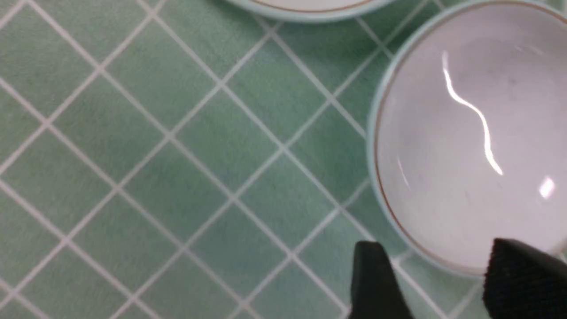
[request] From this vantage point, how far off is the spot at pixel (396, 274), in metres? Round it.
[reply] 0.24 meters
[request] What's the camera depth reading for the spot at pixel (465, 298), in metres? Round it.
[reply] 0.25 meters
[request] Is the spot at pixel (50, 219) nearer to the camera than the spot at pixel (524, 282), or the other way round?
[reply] the spot at pixel (524, 282)
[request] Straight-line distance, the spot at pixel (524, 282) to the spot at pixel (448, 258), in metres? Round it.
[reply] 0.11 meters
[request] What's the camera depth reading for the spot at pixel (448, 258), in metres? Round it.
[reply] 0.20 meters
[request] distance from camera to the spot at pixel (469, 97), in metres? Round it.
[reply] 0.23 meters
